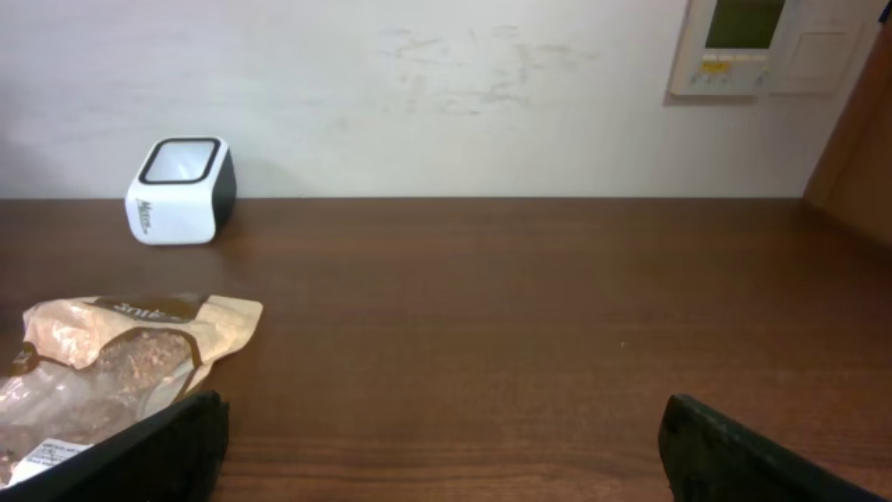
[request] Is the gap between the fingertips and the brown snack bag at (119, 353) smaller than 10 centimeters?
[reply] No.
